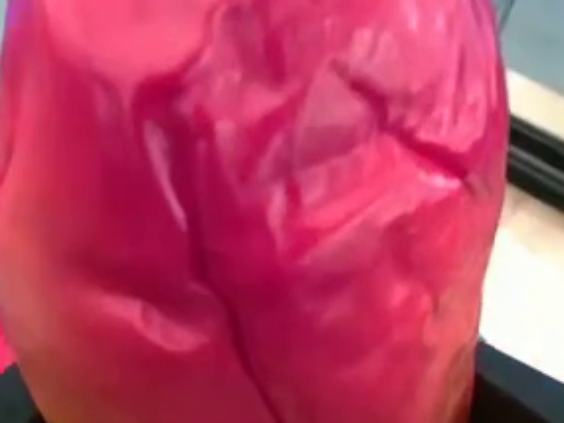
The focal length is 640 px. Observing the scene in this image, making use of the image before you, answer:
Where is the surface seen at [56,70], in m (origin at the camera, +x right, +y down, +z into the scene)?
(-0.022, -0.014, 0.060)

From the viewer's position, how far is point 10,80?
0.213ft

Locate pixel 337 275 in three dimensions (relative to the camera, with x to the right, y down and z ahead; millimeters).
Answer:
(5, 6, 64)

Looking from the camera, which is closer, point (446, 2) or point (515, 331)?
point (446, 2)

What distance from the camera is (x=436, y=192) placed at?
69mm

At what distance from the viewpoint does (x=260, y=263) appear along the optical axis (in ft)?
0.203

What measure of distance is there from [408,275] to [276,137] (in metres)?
0.020

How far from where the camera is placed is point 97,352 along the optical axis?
0.214 feet

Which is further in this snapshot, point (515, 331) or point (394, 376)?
point (515, 331)

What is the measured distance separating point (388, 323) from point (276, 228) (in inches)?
0.64

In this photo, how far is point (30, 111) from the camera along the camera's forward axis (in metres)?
0.063

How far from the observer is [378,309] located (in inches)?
2.62

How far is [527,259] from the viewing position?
0.547m

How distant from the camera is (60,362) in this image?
0.067m

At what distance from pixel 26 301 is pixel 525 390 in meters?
0.060

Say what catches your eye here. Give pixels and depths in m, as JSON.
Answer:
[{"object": "elongated red-orange fruit", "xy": [252, 206], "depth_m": 0.061}]
